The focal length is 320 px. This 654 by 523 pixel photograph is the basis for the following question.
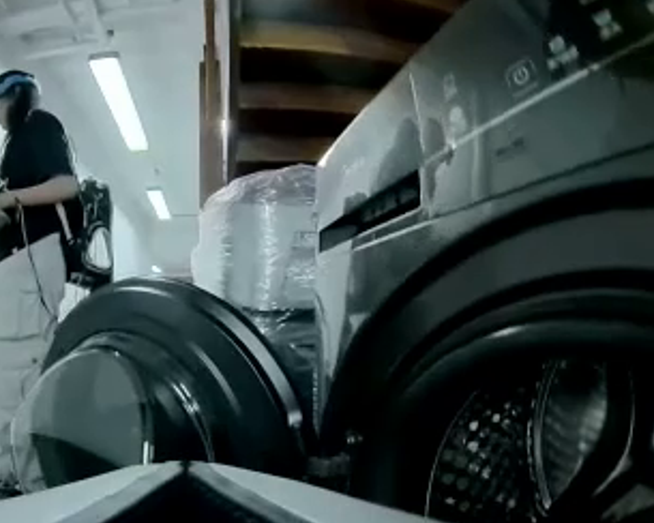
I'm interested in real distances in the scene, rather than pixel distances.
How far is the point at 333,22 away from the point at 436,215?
1536 millimetres

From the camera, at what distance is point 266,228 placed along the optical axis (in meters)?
0.87

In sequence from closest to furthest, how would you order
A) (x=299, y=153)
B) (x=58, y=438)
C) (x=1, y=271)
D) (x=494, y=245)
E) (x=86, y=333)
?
(x=494, y=245)
(x=58, y=438)
(x=86, y=333)
(x=1, y=271)
(x=299, y=153)

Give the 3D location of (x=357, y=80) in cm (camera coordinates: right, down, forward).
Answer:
(18.8, -87.0, 157.3)

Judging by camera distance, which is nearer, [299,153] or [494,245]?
[494,245]

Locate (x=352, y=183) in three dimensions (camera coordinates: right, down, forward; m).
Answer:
(0.027, -0.077, 0.334)

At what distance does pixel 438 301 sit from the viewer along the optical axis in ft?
0.76

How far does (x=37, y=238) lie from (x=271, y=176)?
0.74 m

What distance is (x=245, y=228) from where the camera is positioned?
87.8cm

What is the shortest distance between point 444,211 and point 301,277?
671mm

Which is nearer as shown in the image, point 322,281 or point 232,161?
point 322,281

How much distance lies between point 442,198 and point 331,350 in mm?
187

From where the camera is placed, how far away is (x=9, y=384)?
0.58 meters

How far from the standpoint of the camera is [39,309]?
2.228ft

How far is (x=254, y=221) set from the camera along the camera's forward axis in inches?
34.45

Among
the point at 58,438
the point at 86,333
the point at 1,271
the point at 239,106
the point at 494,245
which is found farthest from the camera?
the point at 239,106

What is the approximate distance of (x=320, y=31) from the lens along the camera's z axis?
134.7cm

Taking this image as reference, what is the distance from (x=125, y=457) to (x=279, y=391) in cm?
16.8

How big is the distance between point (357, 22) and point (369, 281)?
1547mm

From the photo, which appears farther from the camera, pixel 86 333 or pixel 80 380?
pixel 86 333

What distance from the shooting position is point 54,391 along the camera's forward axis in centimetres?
26.5

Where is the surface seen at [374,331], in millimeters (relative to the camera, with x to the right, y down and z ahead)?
(41, 58, 282)

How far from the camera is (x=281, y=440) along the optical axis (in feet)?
0.98
